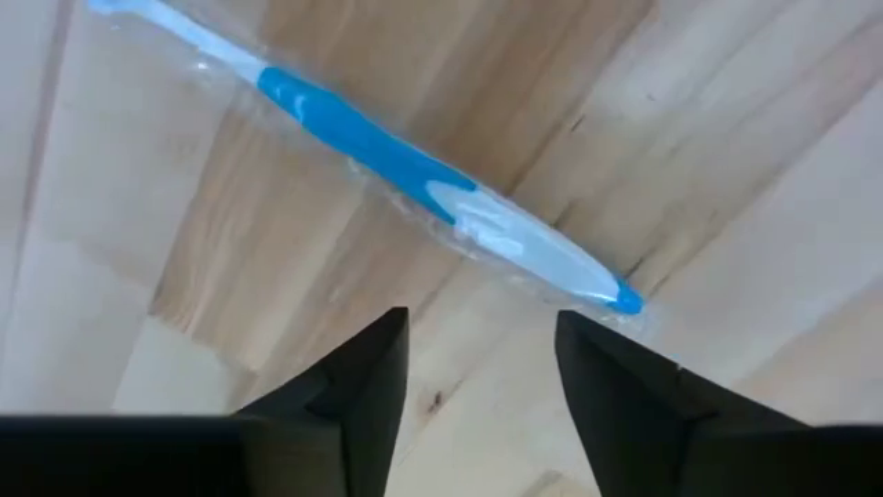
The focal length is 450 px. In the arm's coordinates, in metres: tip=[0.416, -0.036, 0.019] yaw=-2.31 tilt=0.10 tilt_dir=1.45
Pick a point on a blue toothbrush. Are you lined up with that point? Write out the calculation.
Blue toothbrush: at (400, 158)
Spot straight below the gripper: (484, 274)
Error right in the image ≈ -0.023 m
Error up in the image ≈ 0.036 m
Image right, in the arm's axes = (cos(yaw), sin(yaw)) = (cos(-2.31), sin(-2.31)) = (-0.674, -0.739)
Image up, in the arm's axes = (-sin(yaw), cos(yaw)) = (0.739, -0.674)
Move = error right × image right + error up × image up = -0.023 × (-0.674, -0.739) + 0.036 × (0.739, -0.674) = (0.042, -0.007) m
Target = tip + move = (0.416, -0.036) + (0.042, -0.007) = (0.458, -0.043) m
Distance to move = √(0.042² + (-0.007)²) = 0.043 m
Lined up (within 0.02 m)? 0.043 ≥ 0.02, so no
